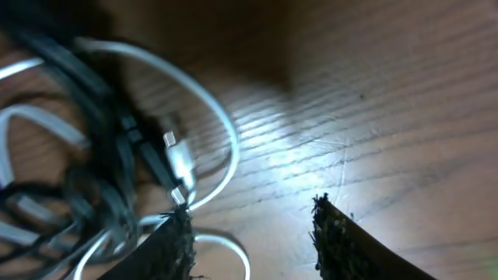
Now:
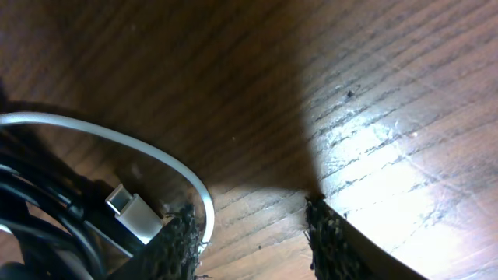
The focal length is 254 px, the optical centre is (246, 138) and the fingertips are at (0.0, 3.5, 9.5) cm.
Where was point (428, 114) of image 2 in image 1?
[406, 124]
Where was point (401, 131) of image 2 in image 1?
[386, 132]
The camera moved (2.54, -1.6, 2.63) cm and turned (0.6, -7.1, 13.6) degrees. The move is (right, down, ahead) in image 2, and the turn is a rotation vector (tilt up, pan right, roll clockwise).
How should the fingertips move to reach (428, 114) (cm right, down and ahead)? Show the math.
In image 1: (406, 124)
Lens distortion: small
With the camera's turn undone = (406, 124) rotated by (-0.6, 7.1, -13.6) degrees = (445, 81)
Shift in y = 81 - 114 = -33 px
Pixels from centre = 81 - 138 = -57 px
Depth = (focal length * move down - pixels from centre * move ahead) / shift = (254 * (-1.6) - (-57) * 2.63) / (-33) = (-406.4 - (-149.91)) / (-33) = -256.49 / (-33) = 7.8 cm
Right of the camera = (x - centre x) * depth / focal length = (428 - 246) * 7.8 / 254 = 5.6 cm
Down from the camera = (y - centre y) * depth / focal length = (114 - 138) * 7.8 / 254 = -0.7 cm
Offset = (right, down, depth) - fingertips = (5.6, -0.7, 7.8) - (0.0, 3.5, 9.5) = (5.6, -4.2, -1.7) cm
If I closed now, would that point be between the fingertips? no
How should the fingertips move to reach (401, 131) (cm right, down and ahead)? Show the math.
In image 1: (386, 132)
Lens distortion: small
With the camera's turn undone = (386, 132) rotated by (-0.6, 7.1, -13.6) degrees = (424, 95)
Shift in y = 95 - 131 = -36 px
Pixels from centre = 95 - 138 = -43 px
Depth = (focal length * move down - pixels from centre * move ahead) / shift = (254 * (-1.6) - (-43) * 2.63) / (-36) = (-406.4 - (-113.09)) / (-36) = -293.31 / (-36) = 8.1 cm
Right of the camera = (x - centre x) * depth / focal length = (401 - 246) * 8.1 / 254 = 4.9 cm
Down from the camera = (y - centre y) * depth / focal length = (131 - 138) * 8.1 / 254 = -0.2 cm
Offset = (right, down, depth) - fingertips = (4.9, -0.2, 8.1) - (0.0, 3.5, 9.5) = (4.9, -3.7, -1.4) cm
If I closed now, would that point be between the fingertips? no
